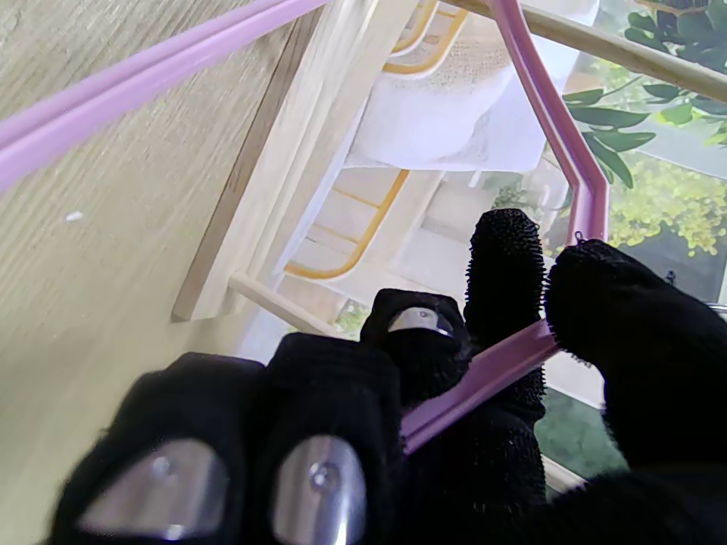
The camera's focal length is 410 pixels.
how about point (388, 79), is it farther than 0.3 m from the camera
Yes

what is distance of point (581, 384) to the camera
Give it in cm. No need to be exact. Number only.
42

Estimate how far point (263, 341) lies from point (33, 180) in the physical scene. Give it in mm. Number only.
322

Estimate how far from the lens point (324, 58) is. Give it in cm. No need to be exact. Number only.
31

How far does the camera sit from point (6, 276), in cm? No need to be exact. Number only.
18

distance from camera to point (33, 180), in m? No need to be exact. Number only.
0.17

